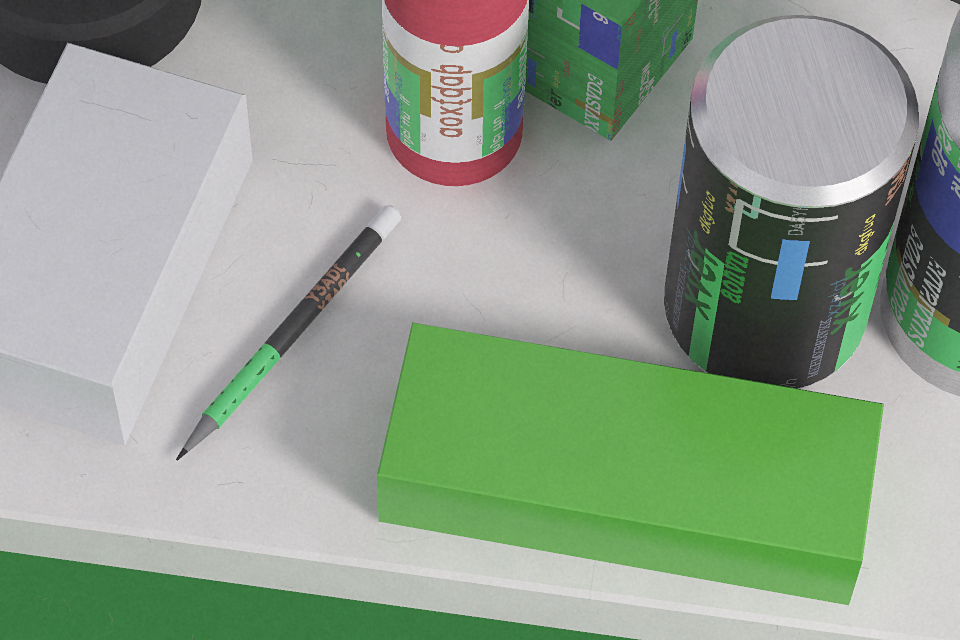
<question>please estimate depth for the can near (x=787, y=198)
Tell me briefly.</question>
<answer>Estimated at 82.0 cm.</answer>
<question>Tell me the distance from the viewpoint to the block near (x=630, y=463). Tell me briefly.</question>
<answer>Estimated at 87.4 cm.</answer>
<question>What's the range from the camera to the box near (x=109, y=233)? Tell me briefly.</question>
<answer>Maybe 90.3 cm.</answer>
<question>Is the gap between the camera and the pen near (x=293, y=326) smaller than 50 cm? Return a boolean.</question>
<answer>false</answer>
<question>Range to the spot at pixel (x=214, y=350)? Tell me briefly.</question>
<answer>92.9 cm from the camera.</answer>
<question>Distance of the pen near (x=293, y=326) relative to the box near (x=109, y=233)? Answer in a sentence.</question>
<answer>I get 6.7 cm.</answer>
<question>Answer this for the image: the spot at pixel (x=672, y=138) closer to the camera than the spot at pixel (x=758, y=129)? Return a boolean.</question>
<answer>false</answer>
